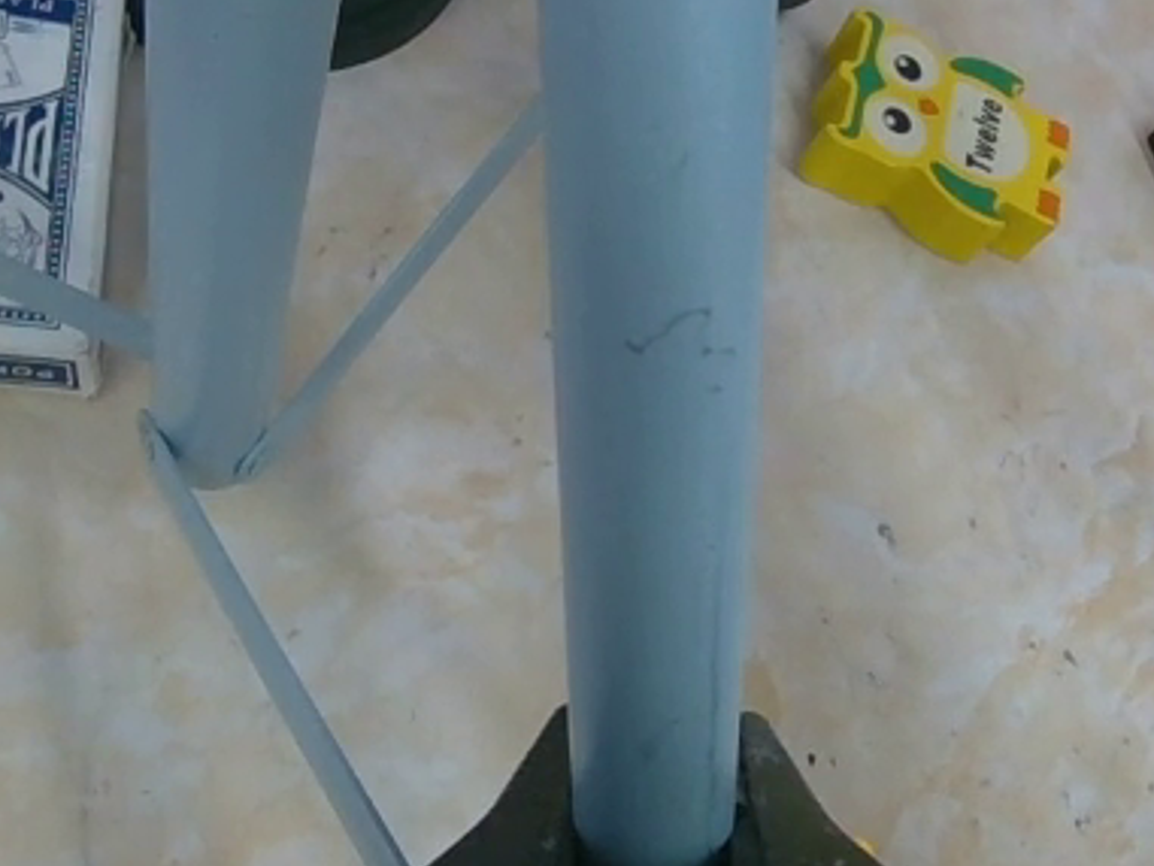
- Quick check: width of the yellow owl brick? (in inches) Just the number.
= 2.7
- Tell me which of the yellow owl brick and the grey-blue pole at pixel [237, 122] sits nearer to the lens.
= grey-blue pole
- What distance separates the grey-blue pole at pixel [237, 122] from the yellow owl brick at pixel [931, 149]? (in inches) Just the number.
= 9.4
